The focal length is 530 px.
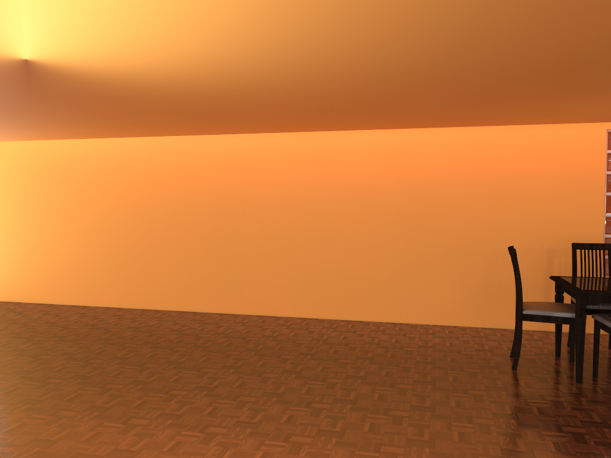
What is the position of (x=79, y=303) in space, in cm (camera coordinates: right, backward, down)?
(-243, -567, 80)

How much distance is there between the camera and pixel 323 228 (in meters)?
5.00

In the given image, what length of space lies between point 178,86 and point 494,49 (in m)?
1.58

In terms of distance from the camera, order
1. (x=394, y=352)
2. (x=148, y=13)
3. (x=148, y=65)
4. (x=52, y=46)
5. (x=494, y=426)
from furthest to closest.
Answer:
(x=394, y=352) > (x=494, y=426) > (x=148, y=65) > (x=52, y=46) > (x=148, y=13)

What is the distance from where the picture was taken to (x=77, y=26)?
186cm

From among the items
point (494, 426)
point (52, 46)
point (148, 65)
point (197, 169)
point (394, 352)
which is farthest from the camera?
point (197, 169)

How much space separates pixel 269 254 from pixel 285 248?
0.17 m

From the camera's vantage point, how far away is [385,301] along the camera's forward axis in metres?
4.89

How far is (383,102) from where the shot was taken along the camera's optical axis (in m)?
3.23

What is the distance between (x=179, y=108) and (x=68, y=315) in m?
2.79

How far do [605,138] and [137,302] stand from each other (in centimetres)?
463

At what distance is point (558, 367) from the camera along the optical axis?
3545mm

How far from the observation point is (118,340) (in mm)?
4238

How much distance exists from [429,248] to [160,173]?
9.08 feet

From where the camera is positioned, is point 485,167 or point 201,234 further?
point 201,234

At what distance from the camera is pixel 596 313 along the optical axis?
365cm

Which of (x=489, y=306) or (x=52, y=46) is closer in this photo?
(x=52, y=46)

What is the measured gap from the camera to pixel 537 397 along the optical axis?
3.00 m

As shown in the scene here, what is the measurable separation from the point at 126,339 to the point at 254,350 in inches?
43.4

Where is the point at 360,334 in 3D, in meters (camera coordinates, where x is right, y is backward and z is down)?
(0.46, -4.44, 0.88)

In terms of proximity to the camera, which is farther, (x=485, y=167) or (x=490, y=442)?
(x=485, y=167)

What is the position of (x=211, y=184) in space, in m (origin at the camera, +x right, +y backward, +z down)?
(-0.93, -5.25, -0.44)

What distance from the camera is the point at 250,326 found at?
4719 millimetres
